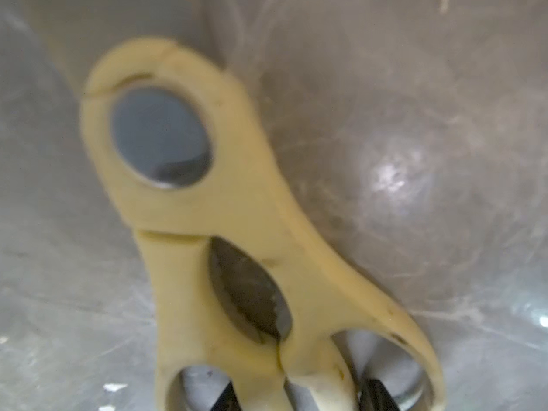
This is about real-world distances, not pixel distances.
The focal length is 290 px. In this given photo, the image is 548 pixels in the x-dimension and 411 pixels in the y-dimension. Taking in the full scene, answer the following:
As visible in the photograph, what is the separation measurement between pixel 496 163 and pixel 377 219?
2.7 centimetres

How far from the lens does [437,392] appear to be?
0.08 metres

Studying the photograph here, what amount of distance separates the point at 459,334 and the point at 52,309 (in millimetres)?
114

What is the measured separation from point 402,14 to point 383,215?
3.5 centimetres

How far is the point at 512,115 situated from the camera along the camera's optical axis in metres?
0.06

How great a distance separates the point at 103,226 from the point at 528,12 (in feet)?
0.29

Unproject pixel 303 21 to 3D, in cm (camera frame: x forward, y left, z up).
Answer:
(5.0, -0.5, 2.8)

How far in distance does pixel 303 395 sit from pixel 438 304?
52 mm

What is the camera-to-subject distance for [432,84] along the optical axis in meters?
0.05

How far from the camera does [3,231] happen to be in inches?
2.68

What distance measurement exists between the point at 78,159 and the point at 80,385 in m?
0.07

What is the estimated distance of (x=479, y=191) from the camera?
0.06 meters

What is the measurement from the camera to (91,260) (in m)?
0.07

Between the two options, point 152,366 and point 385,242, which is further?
point 152,366

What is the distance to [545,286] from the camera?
0.07 m

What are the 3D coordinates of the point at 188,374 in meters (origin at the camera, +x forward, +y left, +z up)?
(0.087, 0.025, -0.047)

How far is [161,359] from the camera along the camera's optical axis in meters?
0.07

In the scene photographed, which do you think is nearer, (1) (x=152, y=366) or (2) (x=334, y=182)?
(2) (x=334, y=182)

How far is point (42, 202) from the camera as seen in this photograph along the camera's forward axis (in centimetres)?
6.5

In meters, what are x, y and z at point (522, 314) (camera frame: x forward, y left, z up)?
(0.080, -0.074, -0.030)
